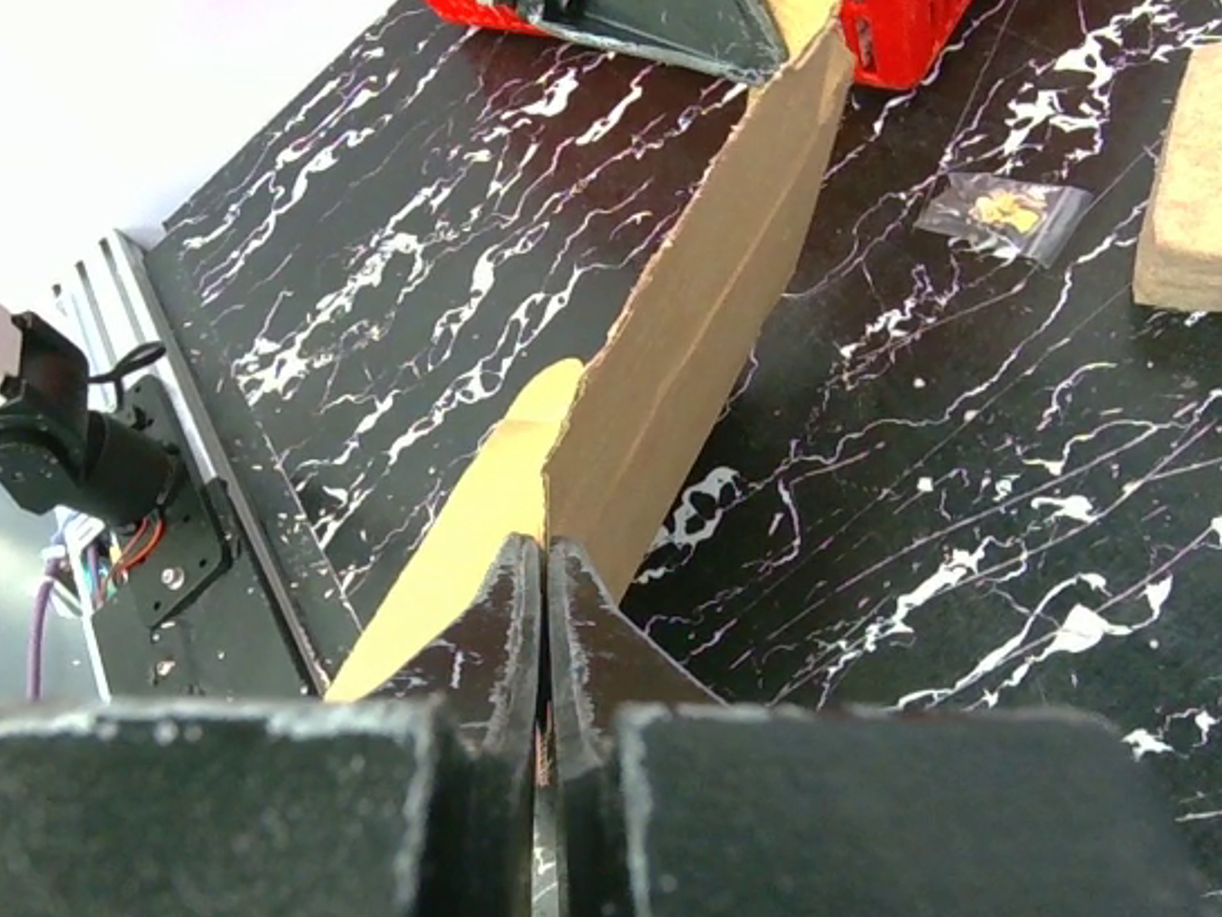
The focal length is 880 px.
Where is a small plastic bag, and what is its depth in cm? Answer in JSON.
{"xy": [1010, 218], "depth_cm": 39.4}
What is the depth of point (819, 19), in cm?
25.5
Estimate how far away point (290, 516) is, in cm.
53.4
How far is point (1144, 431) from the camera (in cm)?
34.1
